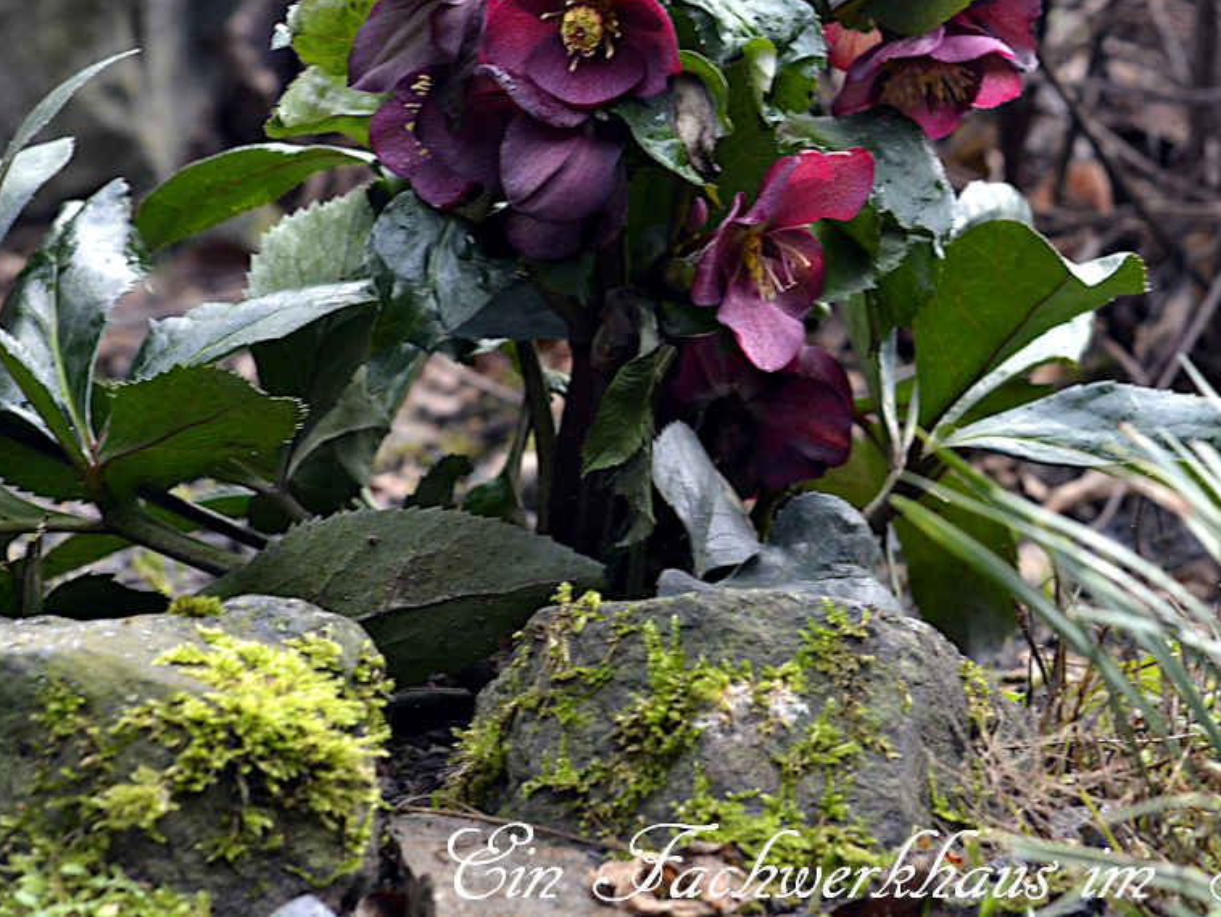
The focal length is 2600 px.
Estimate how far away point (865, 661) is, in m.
0.778
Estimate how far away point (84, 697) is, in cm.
73.0
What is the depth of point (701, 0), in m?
0.779
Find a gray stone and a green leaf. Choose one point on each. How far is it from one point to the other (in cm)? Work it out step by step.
Gray stone: pixel (733, 724), depth ≈ 76.1 cm
Green leaf: pixel (416, 579), depth ≈ 81.8 cm
Gap across the image ≈ 10.6 cm
Depth gap = 81.8 − 76.1 = 5.7 cm
Distance = √(gap across the image² + depth gap²) = √(10.6² + 5.7²) = 12.0 cm
